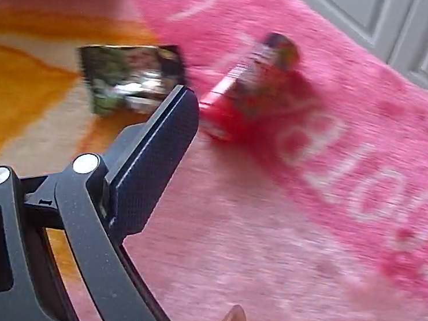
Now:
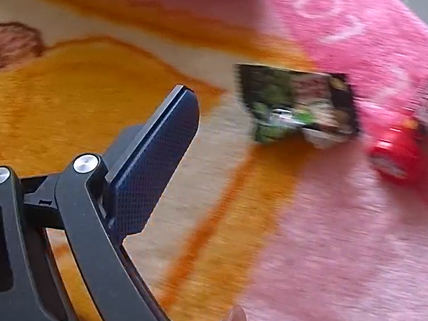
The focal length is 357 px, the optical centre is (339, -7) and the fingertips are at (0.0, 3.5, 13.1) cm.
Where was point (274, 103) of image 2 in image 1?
[112, 78]
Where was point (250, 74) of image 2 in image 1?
[89, 54]
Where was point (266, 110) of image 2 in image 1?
[103, 85]
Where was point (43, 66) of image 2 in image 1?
out of view
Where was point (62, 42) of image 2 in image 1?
out of view
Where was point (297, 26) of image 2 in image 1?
[149, 9]
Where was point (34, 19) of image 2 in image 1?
out of view
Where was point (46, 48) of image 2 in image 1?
out of view
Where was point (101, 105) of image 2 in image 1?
out of view
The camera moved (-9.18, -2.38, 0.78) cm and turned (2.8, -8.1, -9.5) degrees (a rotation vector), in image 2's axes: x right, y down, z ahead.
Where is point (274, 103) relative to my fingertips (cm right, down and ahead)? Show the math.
Match in image 1: (112, 78)
Lens distortion: too large to triangulate
Depth ~ 20.7 cm
Right of the camera ~ -3.9 cm
Down from the camera ~ 6.7 cm
From the fingertips = (right, down, depth) - fingertips = (-3.9, 6.7, 20.7) - (0.0, 3.5, 13.1) = (-3.9, 3.2, 7.6) cm
Would closing now pinch that exact spot? no
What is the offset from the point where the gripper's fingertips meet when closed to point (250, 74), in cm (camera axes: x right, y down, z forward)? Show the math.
Match in image 1: (89, 54)
Lens distortion: too large to triangulate
Depth ~ 21.2 cm
Right of the camera ~ -5.5 cm
Down from the camera ~ 5.0 cm
From the fingertips = (right, down, depth) - fingertips = (-5.5, 5.0, 21.2) - (0.0, 3.5, 13.1) = (-5.5, 1.5, 8.1) cm
Would closing now pinch that exact spot? no
